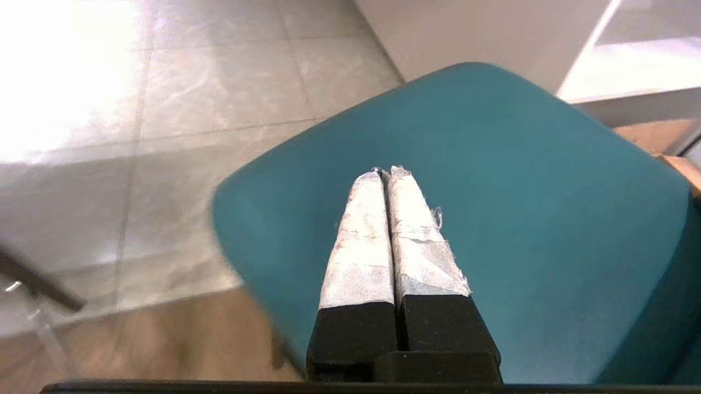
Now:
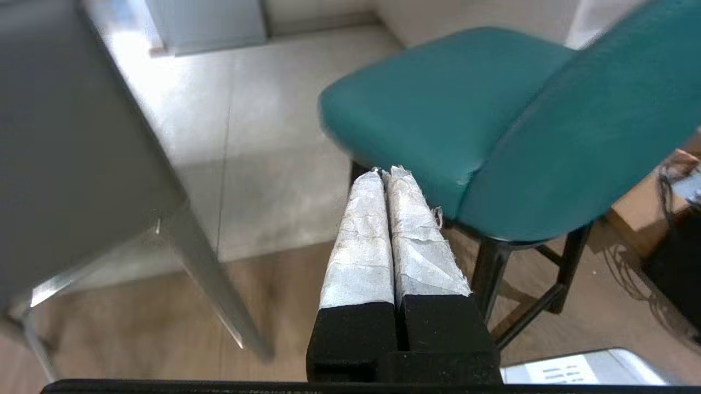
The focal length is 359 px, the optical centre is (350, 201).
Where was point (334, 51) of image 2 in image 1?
[283, 15]
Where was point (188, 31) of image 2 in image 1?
out of view
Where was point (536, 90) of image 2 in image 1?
[565, 236]
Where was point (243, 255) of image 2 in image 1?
[150, 300]
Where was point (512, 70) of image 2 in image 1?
[525, 180]
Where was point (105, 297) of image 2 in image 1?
out of view
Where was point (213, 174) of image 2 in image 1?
[117, 178]
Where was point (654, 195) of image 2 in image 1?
hidden
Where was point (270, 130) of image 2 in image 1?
[196, 119]
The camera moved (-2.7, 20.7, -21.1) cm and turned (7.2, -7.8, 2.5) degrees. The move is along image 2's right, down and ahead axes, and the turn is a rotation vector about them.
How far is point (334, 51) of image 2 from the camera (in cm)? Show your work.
In image 1: (283, 15)
Lens distortion: small
Corrected for the turn = (283, 15) rotated by (-7.2, 7.8, -2.5) degrees = (328, 73)
Shift in y = 73 - 51 = 22 px
Pixels from centre = 73 - 201 = -128 px
Depth = (focal length * move down - pixels from centre * move ahead) / shift = (359 * 20.7 - (-128) * (-21.1)) / 22 = (7431.3 - 2700.8) / 22 = 4730.5 / 22 = 215.0 cm
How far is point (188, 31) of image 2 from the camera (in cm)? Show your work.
In image 1: out of view, so can't triangulate
Estimated depth: about 217.2 cm
